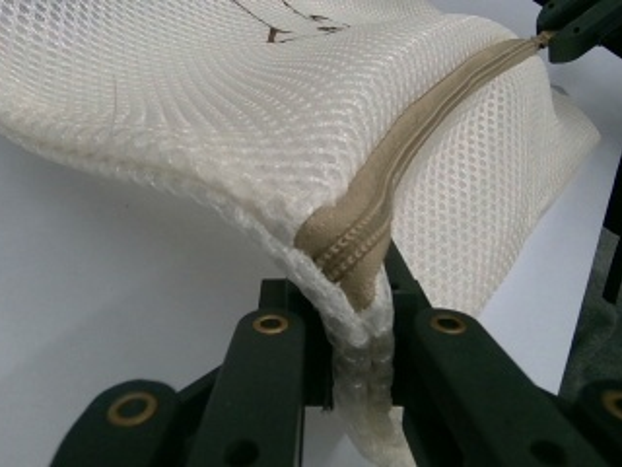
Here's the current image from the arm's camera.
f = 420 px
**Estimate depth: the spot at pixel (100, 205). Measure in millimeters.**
122 mm.

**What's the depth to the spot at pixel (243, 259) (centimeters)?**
11.8 cm.

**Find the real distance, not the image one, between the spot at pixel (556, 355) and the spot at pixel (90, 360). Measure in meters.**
0.148 m.

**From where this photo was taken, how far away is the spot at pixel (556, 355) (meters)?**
0.150 m.

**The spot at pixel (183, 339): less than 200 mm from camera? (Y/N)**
Y.

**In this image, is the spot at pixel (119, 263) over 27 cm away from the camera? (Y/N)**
N.

